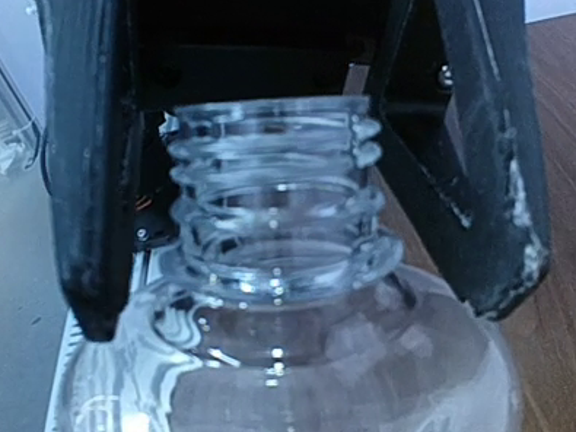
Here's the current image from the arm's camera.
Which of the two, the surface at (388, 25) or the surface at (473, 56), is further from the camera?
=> It would be the surface at (388, 25).
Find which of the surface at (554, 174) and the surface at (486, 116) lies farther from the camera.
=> My answer is the surface at (554, 174).
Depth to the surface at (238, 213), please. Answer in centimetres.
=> 7.0 centimetres.
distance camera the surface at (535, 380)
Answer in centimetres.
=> 29.7 centimetres, roughly.
